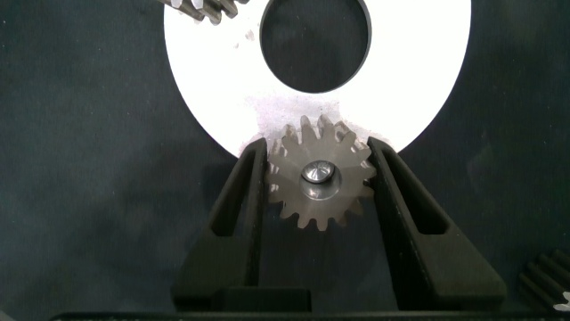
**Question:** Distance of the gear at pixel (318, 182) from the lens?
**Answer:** 0.116 metres.

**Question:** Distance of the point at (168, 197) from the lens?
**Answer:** 0.162 metres.

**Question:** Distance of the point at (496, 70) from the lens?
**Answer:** 0.138 metres.

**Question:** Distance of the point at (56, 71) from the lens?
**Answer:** 0.144 metres.

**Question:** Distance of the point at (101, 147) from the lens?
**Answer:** 0.154 metres.

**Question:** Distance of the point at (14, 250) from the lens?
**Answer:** 0.174 metres.

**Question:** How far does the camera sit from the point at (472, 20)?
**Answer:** 0.132 metres.

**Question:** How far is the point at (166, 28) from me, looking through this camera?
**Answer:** 0.129 metres.

